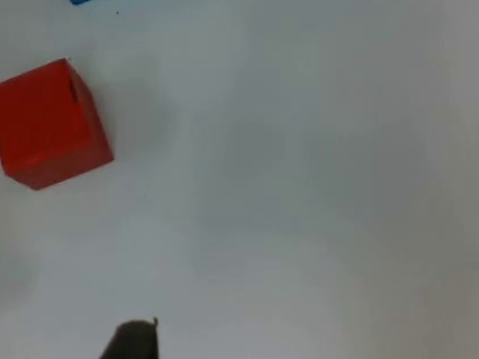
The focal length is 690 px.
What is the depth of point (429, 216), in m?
0.373
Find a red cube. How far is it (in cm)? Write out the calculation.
Position in the image: (44, 119)
Endpoints: (25, 73), (64, 178)
Span in the image = √((64 - 25)² + (178 - 73)²) = 112 px
Real span ≈ 6.2 cm
Depth = focal length · real span / span in the image = 690 · 6.2 / 112 = 38.2 cm
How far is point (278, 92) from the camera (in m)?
0.399
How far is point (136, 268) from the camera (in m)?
0.388
